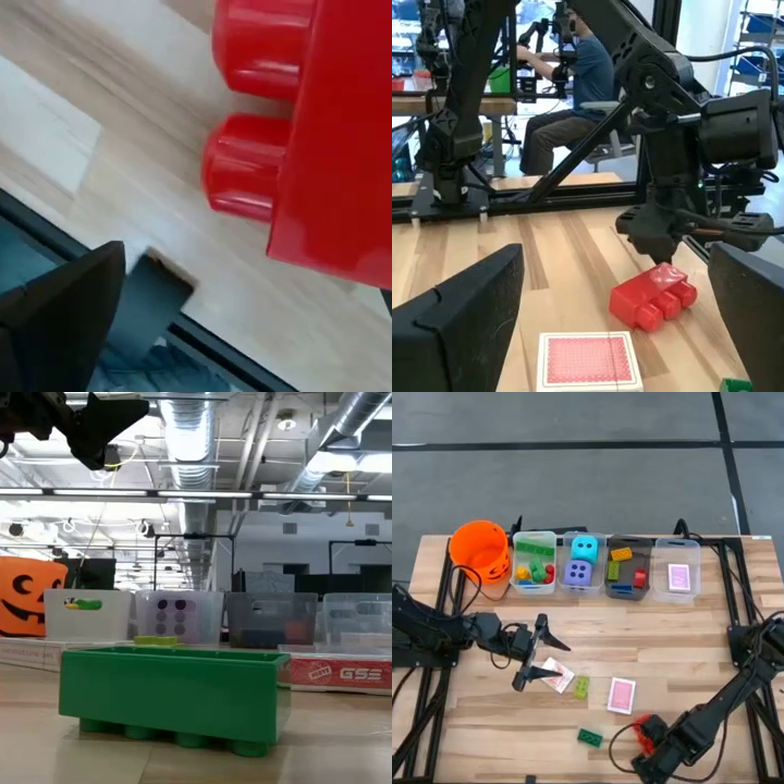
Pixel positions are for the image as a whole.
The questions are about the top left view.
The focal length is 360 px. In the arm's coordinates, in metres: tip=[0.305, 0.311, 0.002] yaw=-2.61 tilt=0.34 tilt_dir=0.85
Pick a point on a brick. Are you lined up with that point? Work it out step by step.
Brick: pixel (383, 129)
Going straight down, the gripper lands at: (261, 239)
Offset right in the picture: about 0.027 m
Offset up in the picture: about 0.048 m
Picture right, in the arm's axes = (cos(yaw), sin(yaw)) = (cos(-2.61), sin(-2.61)) = (-0.862, -0.507)
Picture up, in the arm's axes = (-sin(yaw), cos(yaw)) = (0.507, -0.862)
Move = offset right * picture right + offset up * picture up = 0.027 * (-0.862, -0.507) + 0.048 * (0.507, -0.862) = (0.001, -0.055) m
Target = tip + move = (0.305, 0.311) + (0.001, -0.055) = (0.306, 0.256) m
Distance to move = sqrt(0.001^2 + (-0.055)^2) = 0.055 m
Lined up (within 0.02 m)? 0.055 >= 0.02, so no
